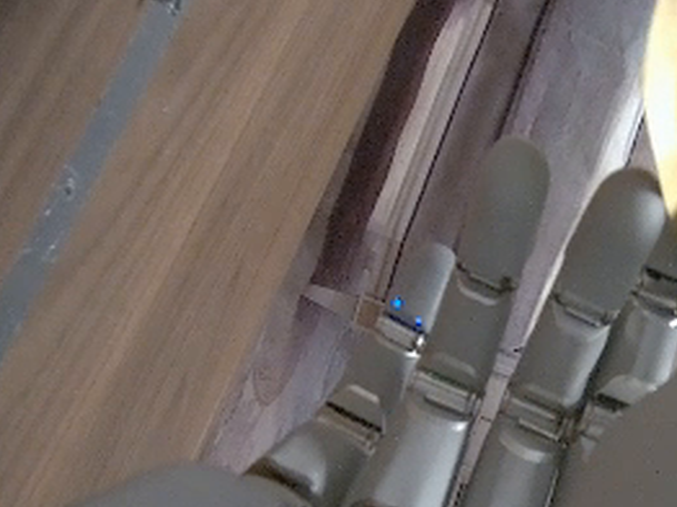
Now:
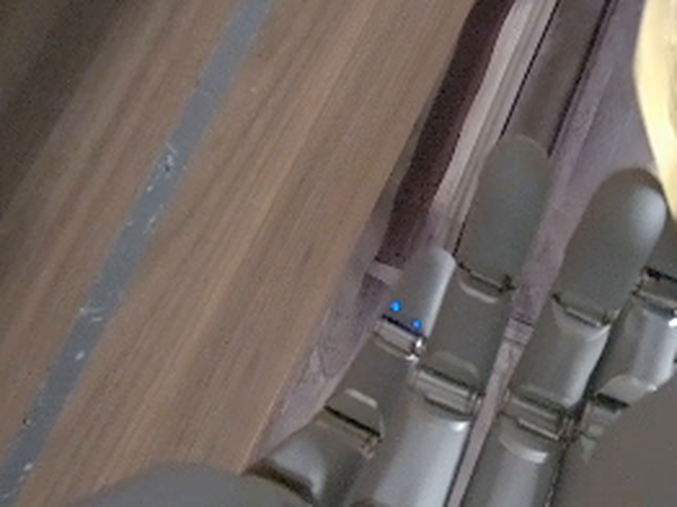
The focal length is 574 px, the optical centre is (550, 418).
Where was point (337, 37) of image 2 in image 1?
[257, 55]
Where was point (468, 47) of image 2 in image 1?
[400, 67]
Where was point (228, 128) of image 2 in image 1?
[138, 148]
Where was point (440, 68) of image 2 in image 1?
[372, 88]
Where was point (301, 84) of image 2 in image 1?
[219, 103]
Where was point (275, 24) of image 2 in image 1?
[186, 41]
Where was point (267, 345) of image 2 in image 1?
[194, 374]
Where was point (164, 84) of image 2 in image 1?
[60, 102]
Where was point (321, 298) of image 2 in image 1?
[254, 324]
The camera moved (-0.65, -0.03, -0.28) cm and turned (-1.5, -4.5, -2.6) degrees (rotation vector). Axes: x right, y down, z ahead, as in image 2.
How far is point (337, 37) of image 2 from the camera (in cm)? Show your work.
In image 1: (257, 55)
Lens distortion: small, but non-square pixels can throw off triangulation
Depth ~ 31.6 cm
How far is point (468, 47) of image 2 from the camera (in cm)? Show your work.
In image 1: (400, 67)
Lens distortion: small, but non-square pixels can throw off triangulation
Depth ~ 51.9 cm
